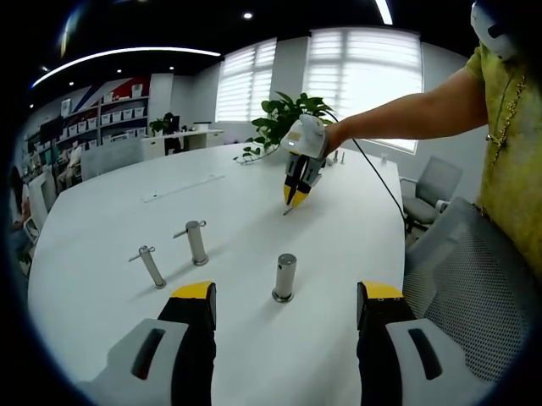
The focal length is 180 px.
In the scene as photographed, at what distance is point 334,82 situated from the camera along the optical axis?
6.605 feet

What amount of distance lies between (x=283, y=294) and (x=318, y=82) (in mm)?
2785

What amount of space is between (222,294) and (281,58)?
3.33 m

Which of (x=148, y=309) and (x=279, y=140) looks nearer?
(x=148, y=309)

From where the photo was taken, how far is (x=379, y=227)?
1.211 feet

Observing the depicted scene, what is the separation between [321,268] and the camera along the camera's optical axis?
0.25 meters

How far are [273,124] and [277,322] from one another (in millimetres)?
781

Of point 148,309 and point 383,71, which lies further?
point 383,71

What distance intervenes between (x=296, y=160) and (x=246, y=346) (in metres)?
0.34

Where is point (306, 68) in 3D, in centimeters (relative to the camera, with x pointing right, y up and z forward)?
(36.1, 212.4, 212.5)

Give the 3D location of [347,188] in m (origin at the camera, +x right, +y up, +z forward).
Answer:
(0.225, 0.064, 0.597)

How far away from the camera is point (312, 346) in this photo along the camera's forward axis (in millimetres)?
141

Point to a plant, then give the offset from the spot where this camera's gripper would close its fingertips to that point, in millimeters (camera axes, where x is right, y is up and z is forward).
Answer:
[284, 117], offset (0, 469, 642)

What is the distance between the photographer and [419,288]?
201 millimetres

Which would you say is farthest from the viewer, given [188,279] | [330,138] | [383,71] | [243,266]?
[383,71]

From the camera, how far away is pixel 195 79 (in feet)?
12.13

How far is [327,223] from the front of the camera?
368mm

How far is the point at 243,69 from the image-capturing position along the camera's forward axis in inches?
110.90
